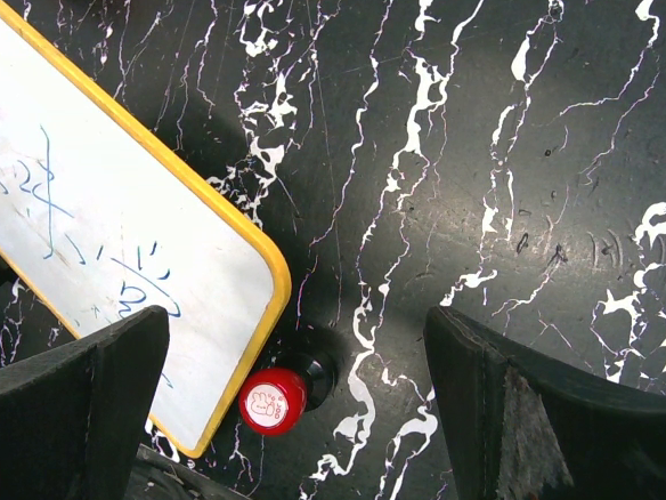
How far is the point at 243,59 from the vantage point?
331 mm

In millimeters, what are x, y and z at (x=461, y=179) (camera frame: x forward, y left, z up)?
(290, -82, 45)

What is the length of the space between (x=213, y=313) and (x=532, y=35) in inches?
9.97

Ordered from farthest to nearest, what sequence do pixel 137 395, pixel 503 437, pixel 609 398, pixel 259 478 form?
pixel 259 478, pixel 137 395, pixel 503 437, pixel 609 398

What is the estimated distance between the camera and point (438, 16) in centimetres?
29.8

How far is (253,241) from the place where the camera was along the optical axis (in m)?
0.173

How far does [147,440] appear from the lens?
0.339 metres

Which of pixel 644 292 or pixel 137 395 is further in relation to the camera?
pixel 644 292

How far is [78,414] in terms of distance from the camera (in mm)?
85

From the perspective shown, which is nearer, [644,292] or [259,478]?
[644,292]

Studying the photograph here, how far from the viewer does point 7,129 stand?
25.2 cm

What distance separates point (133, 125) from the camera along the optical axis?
18.9 cm

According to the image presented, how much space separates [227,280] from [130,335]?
0.267ft

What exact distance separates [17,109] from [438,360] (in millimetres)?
249

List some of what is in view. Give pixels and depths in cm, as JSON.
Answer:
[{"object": "small red-capped bottle", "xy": [274, 400], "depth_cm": 23.6}]

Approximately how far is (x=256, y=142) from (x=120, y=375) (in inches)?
9.67

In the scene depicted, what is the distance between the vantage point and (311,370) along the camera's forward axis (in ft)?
0.937

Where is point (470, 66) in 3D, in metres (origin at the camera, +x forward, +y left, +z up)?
(0.292, -0.088, 0.117)
